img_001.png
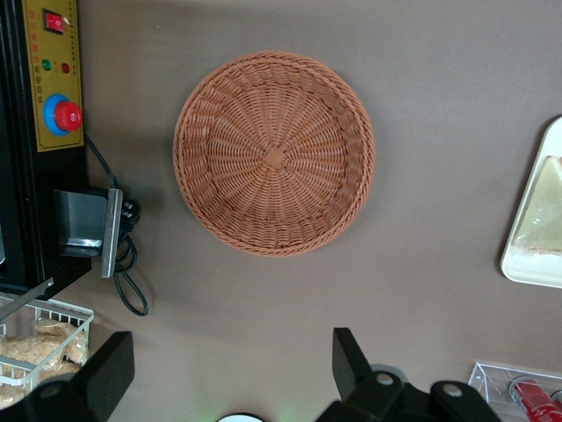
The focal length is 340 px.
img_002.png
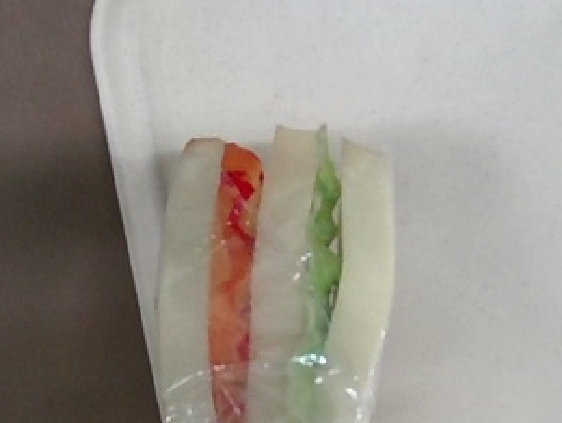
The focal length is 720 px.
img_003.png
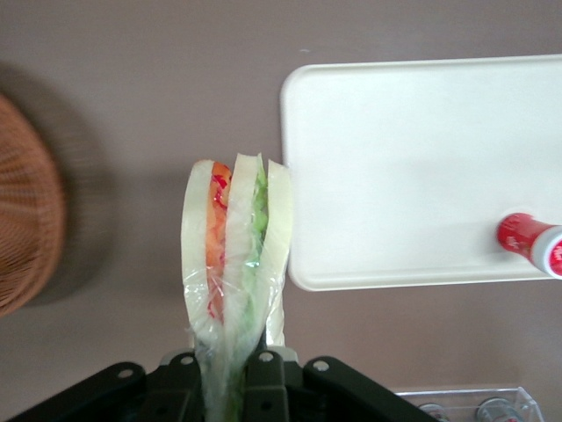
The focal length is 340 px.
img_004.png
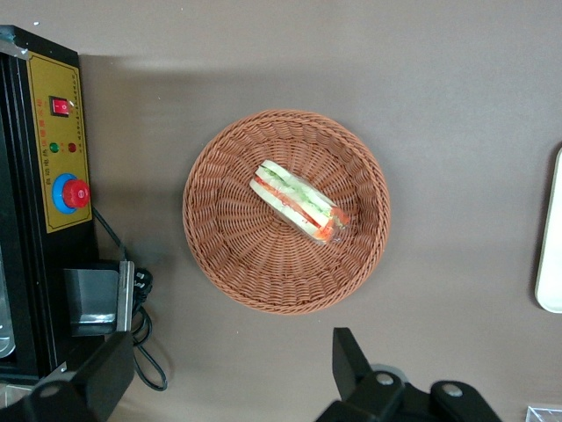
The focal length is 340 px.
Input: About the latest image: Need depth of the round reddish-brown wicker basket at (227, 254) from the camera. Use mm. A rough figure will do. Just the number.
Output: 541
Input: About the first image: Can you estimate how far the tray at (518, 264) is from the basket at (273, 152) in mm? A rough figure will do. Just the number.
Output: 439
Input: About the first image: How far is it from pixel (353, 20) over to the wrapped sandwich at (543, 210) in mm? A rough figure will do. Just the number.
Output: 406
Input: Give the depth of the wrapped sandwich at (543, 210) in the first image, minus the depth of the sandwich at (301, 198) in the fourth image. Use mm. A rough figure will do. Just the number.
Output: 97
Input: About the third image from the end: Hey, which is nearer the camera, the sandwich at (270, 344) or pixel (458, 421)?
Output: sandwich at (270, 344)
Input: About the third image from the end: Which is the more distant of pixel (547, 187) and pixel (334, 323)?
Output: pixel (547, 187)
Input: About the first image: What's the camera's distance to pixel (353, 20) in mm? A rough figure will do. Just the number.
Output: 478
